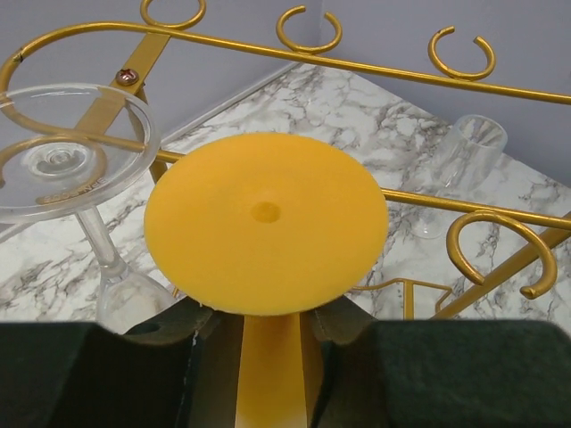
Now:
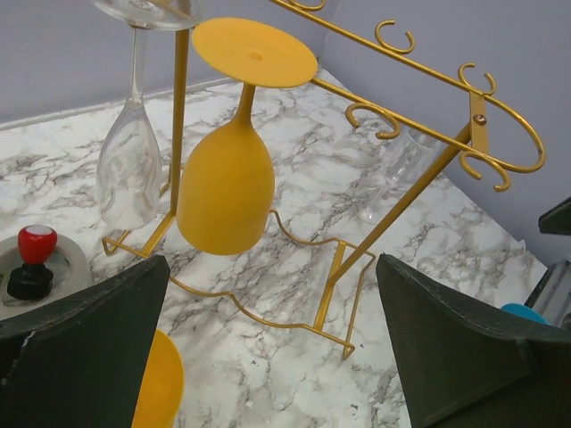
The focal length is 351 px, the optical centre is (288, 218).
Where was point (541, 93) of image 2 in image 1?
out of view
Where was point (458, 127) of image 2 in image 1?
hidden
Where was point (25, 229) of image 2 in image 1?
hidden
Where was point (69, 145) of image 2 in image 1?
[72, 241]
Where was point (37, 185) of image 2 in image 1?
[48, 301]
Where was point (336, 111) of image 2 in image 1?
[355, 107]
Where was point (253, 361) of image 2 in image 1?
out of view
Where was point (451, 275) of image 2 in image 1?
hidden
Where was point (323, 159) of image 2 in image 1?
hidden
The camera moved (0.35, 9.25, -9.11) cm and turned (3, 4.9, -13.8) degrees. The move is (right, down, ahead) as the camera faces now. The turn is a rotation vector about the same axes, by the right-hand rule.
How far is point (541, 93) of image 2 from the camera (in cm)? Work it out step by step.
Match in image 1: out of view, so can't triangulate
Estimated depth ≈ 62.5 cm
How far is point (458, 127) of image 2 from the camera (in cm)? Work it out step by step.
Match in image 1: hidden, so can't triangulate
Estimated depth ≈ 75.2 cm
